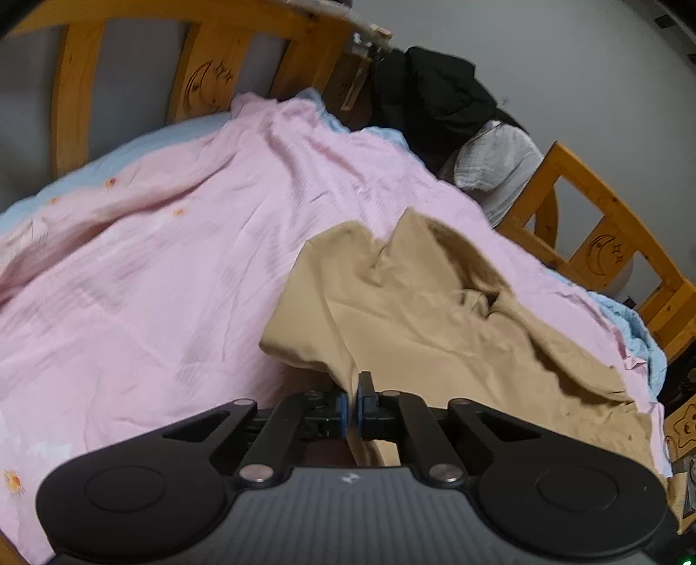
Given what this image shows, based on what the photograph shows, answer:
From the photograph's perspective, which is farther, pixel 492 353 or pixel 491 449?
pixel 492 353

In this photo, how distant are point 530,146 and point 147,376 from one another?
1096 millimetres

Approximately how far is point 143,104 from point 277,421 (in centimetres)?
42.9

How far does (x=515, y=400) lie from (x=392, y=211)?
0.268 m

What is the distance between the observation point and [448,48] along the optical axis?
1558mm

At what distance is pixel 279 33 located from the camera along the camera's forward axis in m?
0.401

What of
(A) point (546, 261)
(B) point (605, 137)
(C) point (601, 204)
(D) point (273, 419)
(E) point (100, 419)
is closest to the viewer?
(D) point (273, 419)

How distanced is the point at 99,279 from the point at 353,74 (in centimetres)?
90.2

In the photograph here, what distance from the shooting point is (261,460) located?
0.208 feet

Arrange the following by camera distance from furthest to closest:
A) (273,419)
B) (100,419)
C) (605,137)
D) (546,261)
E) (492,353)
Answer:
(605,137)
(546,261)
(492,353)
(100,419)
(273,419)

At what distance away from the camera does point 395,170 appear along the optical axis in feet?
1.523

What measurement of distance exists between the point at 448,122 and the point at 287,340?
81.9 centimetres

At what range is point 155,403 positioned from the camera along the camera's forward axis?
5.54 inches

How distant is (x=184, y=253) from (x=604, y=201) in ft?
2.405

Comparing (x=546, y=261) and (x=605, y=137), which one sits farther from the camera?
(x=605, y=137)

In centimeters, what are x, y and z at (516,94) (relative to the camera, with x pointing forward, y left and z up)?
(157.0, -106.0, 133.3)

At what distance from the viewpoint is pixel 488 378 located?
0.238m

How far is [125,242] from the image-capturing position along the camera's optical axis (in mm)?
191

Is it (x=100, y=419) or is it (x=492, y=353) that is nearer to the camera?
(x=100, y=419)

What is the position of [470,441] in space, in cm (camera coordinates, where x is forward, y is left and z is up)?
(7.4, -3.1, -3.7)

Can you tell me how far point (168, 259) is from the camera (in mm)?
204

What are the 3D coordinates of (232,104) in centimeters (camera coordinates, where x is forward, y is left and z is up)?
(43.3, 19.7, 32.2)

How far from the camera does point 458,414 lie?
0.280 feet
